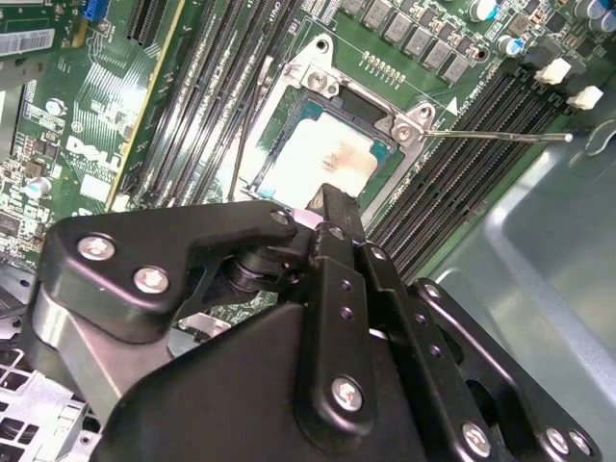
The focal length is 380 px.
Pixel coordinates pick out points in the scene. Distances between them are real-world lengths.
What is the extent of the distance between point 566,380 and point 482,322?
0.154ft

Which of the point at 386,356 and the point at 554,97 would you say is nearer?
the point at 386,356

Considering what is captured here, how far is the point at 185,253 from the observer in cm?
8.0

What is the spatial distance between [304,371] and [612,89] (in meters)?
0.20

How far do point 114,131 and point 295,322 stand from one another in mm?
151

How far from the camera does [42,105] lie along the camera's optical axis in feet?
0.58

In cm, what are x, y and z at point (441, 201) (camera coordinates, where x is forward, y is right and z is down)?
(20.3, 7.2, -1.5)

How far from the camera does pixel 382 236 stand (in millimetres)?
212

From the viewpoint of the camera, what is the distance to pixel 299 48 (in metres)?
0.17

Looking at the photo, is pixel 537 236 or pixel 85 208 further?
pixel 85 208

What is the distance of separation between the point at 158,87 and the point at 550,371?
0.609 ft

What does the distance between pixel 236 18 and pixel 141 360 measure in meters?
0.14

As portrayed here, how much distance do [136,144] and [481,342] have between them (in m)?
0.15

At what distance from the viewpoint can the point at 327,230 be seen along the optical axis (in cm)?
12.5

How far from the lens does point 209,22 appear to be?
0.520ft

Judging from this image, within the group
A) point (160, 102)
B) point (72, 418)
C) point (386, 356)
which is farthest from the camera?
point (72, 418)

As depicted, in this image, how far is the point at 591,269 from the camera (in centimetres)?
14.8

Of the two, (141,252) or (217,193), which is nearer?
(141,252)

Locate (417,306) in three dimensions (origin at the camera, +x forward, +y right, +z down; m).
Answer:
(0.100, 0.029, 0.020)

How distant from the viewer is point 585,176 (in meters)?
0.17

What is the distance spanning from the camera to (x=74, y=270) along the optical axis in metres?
0.06

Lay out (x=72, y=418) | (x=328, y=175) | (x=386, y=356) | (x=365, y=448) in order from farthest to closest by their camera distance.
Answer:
(x=72, y=418) > (x=328, y=175) > (x=386, y=356) > (x=365, y=448)

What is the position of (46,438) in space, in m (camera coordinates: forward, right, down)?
(0.222, -0.153, 0.124)
